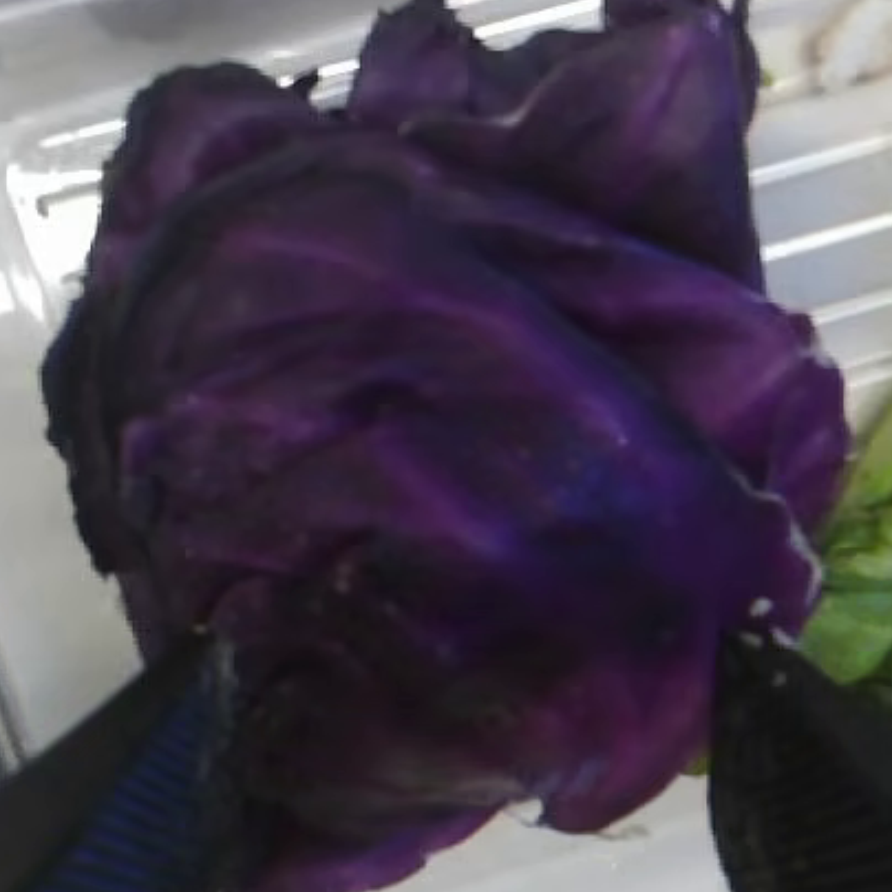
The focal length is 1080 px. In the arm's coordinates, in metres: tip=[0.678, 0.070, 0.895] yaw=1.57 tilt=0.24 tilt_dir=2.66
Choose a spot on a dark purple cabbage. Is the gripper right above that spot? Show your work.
Dark purple cabbage: at (444, 447)
Going straight down, the gripper lands at: (468, 674)
Error right in the image ≈ -0.003 m
Error up in the image ≈ 0.028 m
Image right, in the arm's axes = (cos(yaw), sin(yaw)) = (cos(1.57), sin(1.57)) = (0.001, 1.000)
Image up, in the arm's axes = (-sin(yaw), cos(yaw)) = (-1.000, 0.001)
Move = error right * image right + error up * image up = -0.003 * (0.001, 1.000) + 0.028 * (-1.000, 0.001) = (-0.028, -0.003) m
New position = tip + move = (0.678, 0.070) + (-0.028, -0.003) = (0.650, 0.067) m
Length of the move = sqrt((-0.028)^2 + (-0.003)^2) = 0.028 m
Lined up (within 0.02 m)? 0.028 >= 0.02, so no
